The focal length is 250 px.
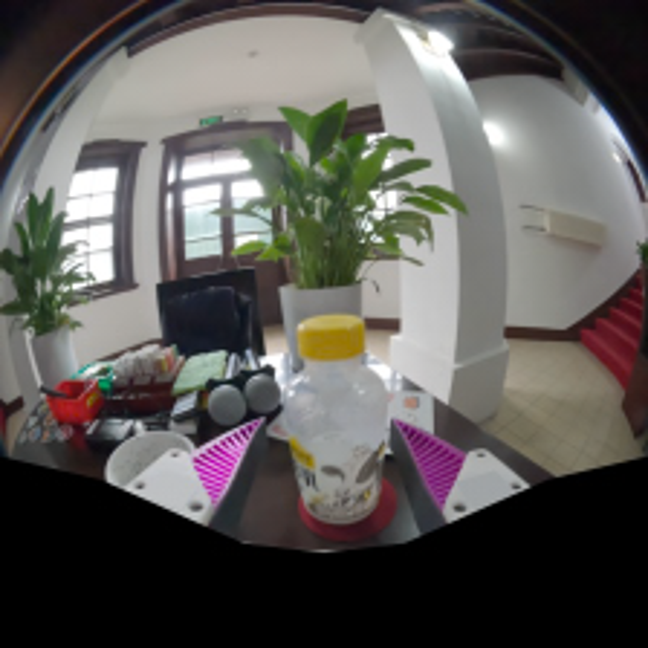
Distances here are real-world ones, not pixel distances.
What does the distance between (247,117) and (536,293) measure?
432.6 cm

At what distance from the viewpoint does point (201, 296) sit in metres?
0.802

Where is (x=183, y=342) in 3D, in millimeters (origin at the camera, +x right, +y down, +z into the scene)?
(-503, 70, 803)

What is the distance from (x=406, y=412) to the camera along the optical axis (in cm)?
31.9

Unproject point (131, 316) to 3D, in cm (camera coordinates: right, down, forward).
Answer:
(-255.3, -8.4, 261.6)

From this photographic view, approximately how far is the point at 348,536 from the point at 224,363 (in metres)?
0.366

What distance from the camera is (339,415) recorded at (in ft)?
0.432

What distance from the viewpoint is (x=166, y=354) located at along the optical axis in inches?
15.35

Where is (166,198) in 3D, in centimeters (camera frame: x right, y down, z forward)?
(-210.1, -165.7, 255.1)

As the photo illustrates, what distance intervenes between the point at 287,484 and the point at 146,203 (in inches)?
145.80

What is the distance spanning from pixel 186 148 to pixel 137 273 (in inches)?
76.49

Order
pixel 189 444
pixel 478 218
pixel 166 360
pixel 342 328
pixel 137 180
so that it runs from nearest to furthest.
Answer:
pixel 342 328 → pixel 189 444 → pixel 166 360 → pixel 478 218 → pixel 137 180

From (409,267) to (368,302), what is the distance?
2.169 m

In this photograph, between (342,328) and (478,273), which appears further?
(478,273)

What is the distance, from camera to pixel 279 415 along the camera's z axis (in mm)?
337

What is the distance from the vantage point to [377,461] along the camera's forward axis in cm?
14.9

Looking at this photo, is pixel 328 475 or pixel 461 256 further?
pixel 461 256

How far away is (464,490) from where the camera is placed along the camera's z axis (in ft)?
0.215

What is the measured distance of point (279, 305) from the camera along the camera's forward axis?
142.38 inches

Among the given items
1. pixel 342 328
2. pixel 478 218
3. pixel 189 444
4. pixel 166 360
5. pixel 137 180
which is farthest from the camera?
pixel 137 180

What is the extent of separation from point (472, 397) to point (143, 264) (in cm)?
370.9

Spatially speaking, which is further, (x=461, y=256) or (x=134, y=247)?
(x=134, y=247)

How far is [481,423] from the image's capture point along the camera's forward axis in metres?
1.136
